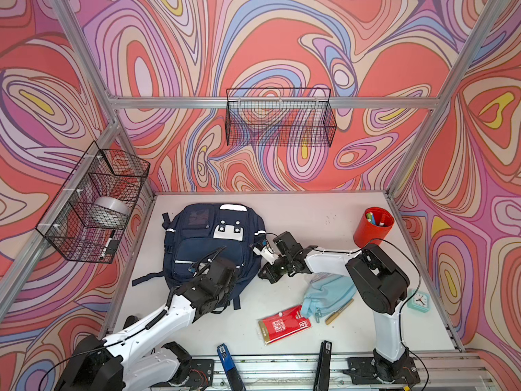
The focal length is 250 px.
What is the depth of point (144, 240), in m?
1.069
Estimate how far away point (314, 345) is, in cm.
80.6
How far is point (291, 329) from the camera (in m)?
0.826
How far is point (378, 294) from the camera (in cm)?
52.0
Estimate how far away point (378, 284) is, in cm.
53.0
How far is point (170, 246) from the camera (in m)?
0.962
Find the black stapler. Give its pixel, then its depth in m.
(323, 361), 0.744 m
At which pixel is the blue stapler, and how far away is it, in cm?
(223, 351), 75.2 cm
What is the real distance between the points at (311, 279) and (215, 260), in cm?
43.8
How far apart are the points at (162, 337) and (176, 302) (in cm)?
7.4
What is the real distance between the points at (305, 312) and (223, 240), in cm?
38.5
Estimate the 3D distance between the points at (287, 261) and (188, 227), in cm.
43.3
